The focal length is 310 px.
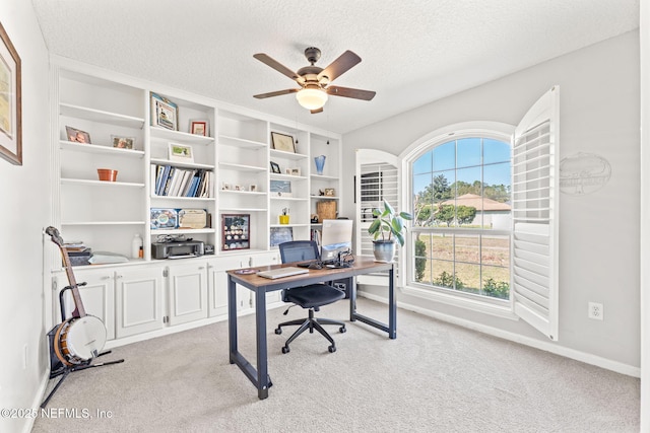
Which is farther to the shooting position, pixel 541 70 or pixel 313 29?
pixel 541 70

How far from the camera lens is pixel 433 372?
237 cm

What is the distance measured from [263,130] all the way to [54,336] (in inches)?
118

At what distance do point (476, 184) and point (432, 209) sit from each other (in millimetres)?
606

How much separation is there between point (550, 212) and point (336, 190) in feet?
10.1

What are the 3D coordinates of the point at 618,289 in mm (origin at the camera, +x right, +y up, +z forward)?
(2233, -557, 2334)

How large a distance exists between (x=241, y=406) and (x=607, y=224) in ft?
9.87

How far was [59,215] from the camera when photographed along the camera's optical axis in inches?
105

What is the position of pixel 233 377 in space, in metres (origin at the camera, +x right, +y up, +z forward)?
(-0.70, -1.23, 2.34)

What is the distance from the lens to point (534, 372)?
7.70ft

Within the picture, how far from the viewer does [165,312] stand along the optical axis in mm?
3139

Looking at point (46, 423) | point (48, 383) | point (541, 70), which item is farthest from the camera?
point (541, 70)

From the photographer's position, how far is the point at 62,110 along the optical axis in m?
2.80

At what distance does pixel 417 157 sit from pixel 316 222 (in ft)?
5.92

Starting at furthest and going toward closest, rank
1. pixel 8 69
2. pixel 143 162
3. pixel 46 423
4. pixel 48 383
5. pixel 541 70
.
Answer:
pixel 143 162
pixel 541 70
pixel 48 383
pixel 46 423
pixel 8 69

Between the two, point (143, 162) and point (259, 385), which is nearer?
point (259, 385)

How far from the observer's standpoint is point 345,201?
4.88m

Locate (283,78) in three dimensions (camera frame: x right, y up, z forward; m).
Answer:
(-0.41, 1.36, 3.02)

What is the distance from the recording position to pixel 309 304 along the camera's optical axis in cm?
266

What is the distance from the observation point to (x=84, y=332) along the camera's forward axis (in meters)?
2.31

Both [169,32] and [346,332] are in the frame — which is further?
[346,332]

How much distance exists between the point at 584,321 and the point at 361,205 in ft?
8.98

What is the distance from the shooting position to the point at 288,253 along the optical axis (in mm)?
3223
